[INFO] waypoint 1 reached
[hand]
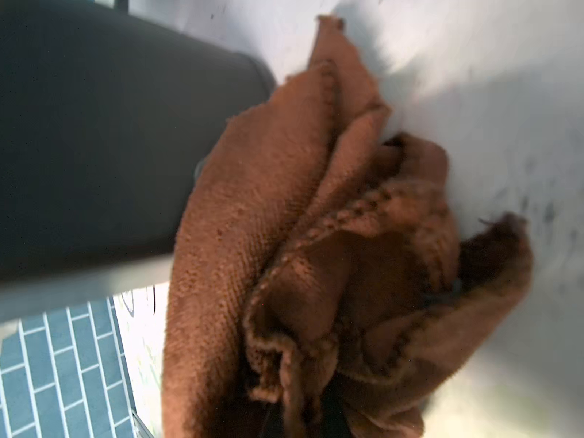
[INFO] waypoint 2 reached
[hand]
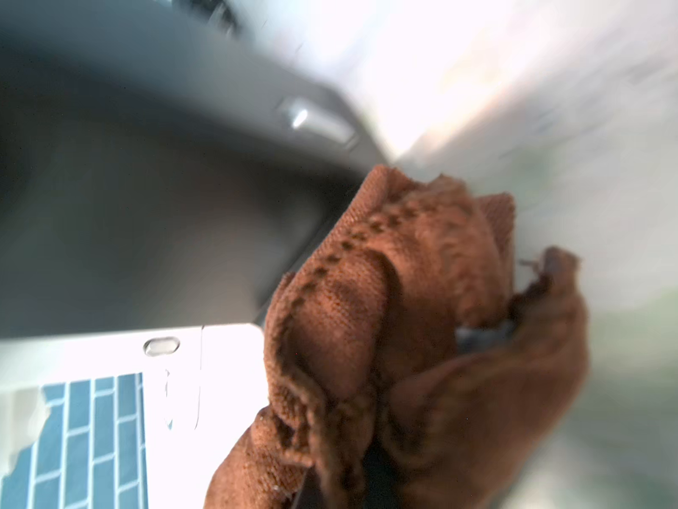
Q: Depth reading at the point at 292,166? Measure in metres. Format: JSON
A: {"answer_m": 0.105}
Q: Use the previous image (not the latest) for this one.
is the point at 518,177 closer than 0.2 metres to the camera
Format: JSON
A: {"answer": true}
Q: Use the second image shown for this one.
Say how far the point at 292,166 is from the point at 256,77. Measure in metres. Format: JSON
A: {"answer_m": 0.044}
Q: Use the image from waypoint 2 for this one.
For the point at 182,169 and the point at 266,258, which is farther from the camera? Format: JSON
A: {"answer": "point at 266,258"}
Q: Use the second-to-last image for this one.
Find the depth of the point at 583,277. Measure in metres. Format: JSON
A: {"answer_m": 0.064}
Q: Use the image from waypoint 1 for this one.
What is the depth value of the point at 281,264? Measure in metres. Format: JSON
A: {"answer_m": 0.071}
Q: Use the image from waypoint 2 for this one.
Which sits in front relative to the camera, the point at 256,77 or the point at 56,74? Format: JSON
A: {"answer": "point at 56,74"}
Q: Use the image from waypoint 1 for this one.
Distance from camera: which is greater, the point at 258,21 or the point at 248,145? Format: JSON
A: {"answer": "point at 258,21"}
